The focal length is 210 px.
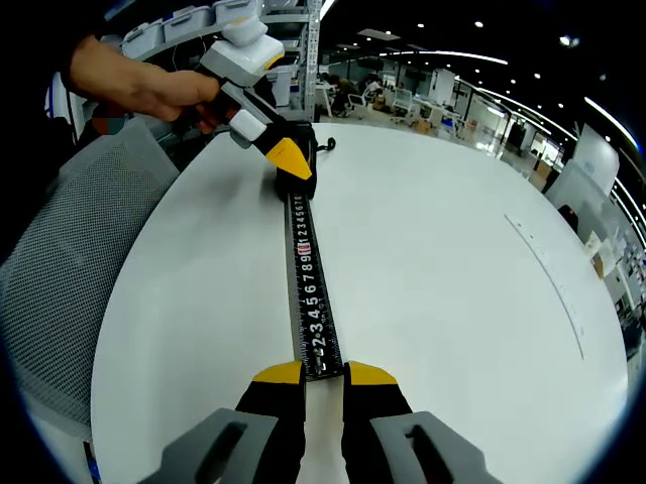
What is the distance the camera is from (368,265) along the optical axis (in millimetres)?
190

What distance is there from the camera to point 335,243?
0.206 metres

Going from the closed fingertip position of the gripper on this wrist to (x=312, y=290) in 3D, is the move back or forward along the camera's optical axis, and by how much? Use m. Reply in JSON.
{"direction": "forward", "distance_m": 0.024}

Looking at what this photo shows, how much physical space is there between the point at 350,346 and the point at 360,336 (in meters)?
0.011

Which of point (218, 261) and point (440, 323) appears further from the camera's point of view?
point (218, 261)

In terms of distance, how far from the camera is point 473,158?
496 mm

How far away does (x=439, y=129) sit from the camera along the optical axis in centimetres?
339.0

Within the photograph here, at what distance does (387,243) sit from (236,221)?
163mm

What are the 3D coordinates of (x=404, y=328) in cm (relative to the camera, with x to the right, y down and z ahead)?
(6.0, 5.5, 15.1)

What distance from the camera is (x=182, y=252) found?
0.608 feet

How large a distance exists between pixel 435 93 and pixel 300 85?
4.722 metres

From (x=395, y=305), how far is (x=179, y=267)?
201 mm

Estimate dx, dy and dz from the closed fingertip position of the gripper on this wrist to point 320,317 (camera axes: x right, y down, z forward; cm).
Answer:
(-0.8, -2.3, 0.8)

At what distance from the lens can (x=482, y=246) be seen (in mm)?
223

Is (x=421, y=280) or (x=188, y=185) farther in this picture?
(x=188, y=185)

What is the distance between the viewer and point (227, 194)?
0.257 meters

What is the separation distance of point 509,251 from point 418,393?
0.812 ft

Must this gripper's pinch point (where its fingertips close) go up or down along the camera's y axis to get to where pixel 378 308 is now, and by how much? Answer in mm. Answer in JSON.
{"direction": "up", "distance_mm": 22}

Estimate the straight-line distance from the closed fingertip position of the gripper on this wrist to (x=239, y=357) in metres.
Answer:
0.064

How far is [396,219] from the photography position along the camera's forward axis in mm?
238

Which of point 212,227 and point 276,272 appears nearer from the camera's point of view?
point 276,272

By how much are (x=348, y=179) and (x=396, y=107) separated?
4789mm

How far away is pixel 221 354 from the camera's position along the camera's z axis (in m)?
0.128

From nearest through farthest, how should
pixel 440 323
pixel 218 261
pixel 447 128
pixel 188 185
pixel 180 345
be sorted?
pixel 180 345 < pixel 440 323 < pixel 218 261 < pixel 188 185 < pixel 447 128

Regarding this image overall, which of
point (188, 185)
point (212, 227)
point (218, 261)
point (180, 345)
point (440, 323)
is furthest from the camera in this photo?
point (188, 185)

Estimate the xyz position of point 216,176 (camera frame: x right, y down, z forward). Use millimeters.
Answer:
(-175, -128, 292)

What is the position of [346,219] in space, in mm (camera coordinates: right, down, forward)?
(23, -42, 231)
